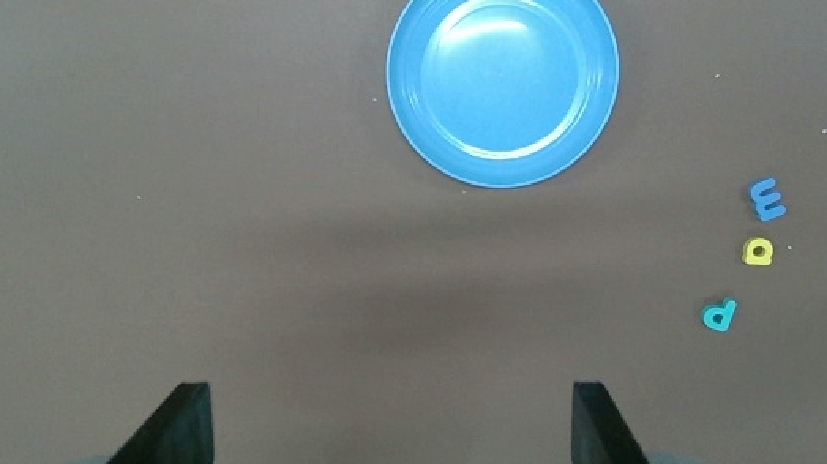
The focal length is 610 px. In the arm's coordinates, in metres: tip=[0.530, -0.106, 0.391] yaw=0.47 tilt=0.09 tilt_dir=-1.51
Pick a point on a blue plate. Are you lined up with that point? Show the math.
Blue plate: at (502, 63)
Going straight down, the gripper lands at: (436, 162)
Offset right in the picture: about 0.059 m
Offset up in the picture: about 0.085 m
Picture right, in the arm's axes = (cos(yaw), sin(yaw)) = (cos(0.47), sin(0.47)) = (0.892, 0.453)
Picture up, in the arm's axes = (-sin(yaw), cos(yaw)) = (-0.453, 0.892)
Move = offset right * picture right + offset up * picture up = 0.059 * (0.892, 0.453) + 0.085 * (-0.453, 0.892) = (0.014, 0.103) m
Goal = tip + move = (0.530, -0.106) + (0.014, 0.103) = (0.544, -0.003) m
Distance to move = sqrt(0.014^2 + 0.103^2) = 0.104 m
Lined up (within 0.02 m)? 0.104 >= 0.02, so no
